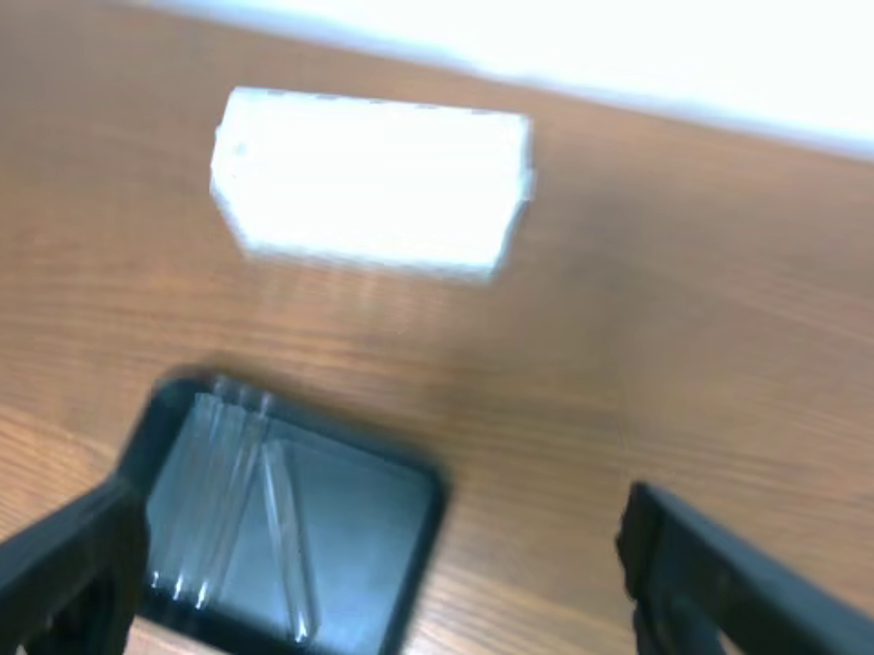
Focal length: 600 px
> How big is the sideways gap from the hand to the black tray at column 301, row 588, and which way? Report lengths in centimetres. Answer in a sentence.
The left/right displacement of the black tray at column 301, row 588 relative to the tool tip is 5.8 cm left.
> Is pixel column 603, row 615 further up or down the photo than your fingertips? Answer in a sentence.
Pixel column 603, row 615 is further down in the photo.
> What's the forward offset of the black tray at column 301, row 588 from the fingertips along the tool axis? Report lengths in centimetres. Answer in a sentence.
The remaining forward travel before the fingers are even with the black tray at column 301, row 588 is 13.5 cm.
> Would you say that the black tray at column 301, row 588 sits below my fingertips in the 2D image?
Yes.
